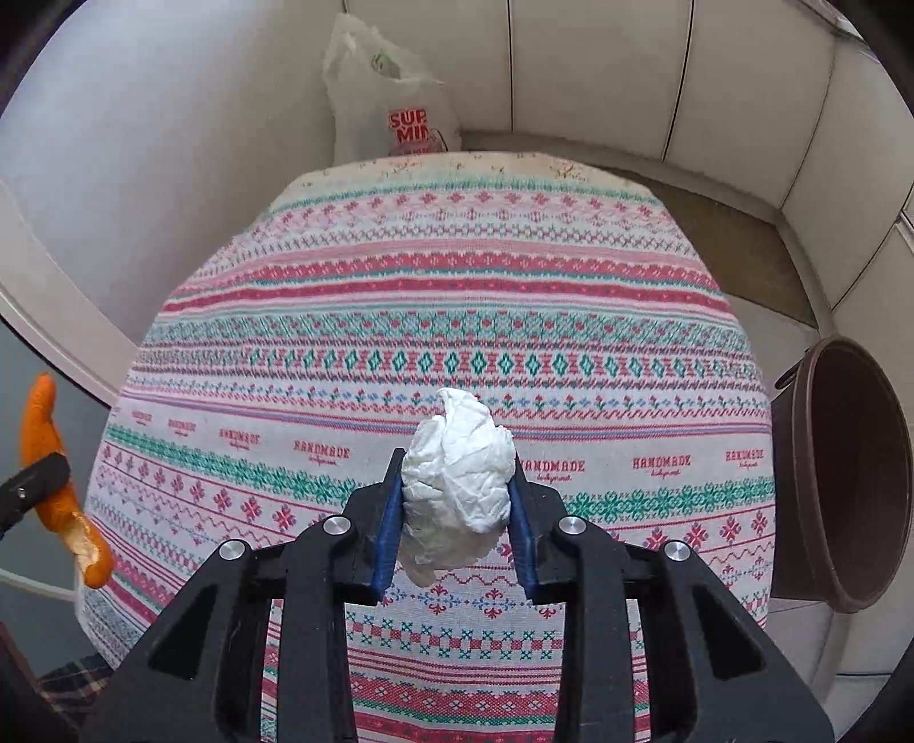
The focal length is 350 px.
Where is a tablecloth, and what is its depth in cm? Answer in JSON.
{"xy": [445, 320], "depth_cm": 25.7}
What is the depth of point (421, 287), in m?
0.27
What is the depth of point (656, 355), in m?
0.23
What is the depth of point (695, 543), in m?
0.16
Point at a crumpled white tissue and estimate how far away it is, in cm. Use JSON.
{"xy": [455, 485], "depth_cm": 9.2}
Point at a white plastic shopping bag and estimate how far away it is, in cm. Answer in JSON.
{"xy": [389, 109], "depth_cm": 59.0}
